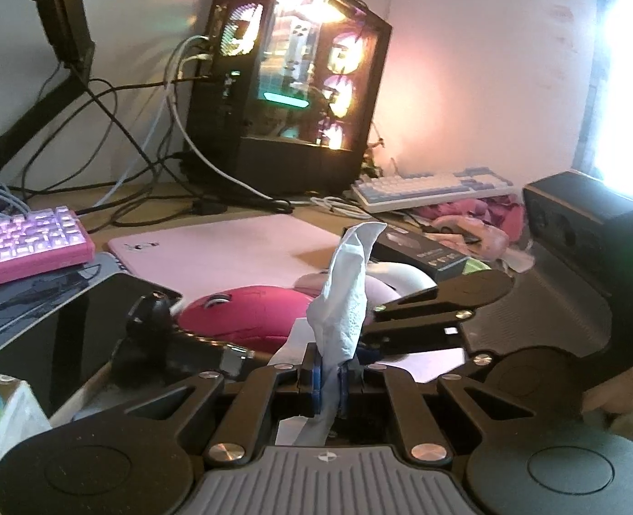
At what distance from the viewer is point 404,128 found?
92.2 centimetres

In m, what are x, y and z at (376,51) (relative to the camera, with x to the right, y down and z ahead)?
(0.130, -0.466, 0.663)

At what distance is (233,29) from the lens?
1.598 ft

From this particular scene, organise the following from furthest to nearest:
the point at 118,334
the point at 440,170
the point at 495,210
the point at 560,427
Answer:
1. the point at 440,170
2. the point at 495,210
3. the point at 118,334
4. the point at 560,427

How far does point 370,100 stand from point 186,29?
43.5 cm

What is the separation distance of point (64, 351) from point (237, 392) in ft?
0.47

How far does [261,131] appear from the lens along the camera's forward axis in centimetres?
54.7

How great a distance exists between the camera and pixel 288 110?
595mm

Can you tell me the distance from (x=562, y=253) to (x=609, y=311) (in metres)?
0.04

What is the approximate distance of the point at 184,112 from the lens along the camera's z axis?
1.954 ft

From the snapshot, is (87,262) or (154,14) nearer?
(87,262)

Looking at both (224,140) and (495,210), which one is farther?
(495,210)

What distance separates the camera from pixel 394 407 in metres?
0.08

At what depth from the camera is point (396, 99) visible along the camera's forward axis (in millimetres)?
923

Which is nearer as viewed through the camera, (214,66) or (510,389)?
(510,389)

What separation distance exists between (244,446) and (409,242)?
1.156ft

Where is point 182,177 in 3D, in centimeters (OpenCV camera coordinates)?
(-27.5, -16.4, 65.1)

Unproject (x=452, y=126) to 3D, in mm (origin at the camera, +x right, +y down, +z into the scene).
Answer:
(369, -365, 839)

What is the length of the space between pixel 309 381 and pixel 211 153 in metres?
0.54

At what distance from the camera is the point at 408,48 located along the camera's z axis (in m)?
0.87

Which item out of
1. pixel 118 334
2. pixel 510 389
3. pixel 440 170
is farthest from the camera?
pixel 440 170

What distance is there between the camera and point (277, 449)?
61 millimetres

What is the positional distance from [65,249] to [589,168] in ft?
3.37
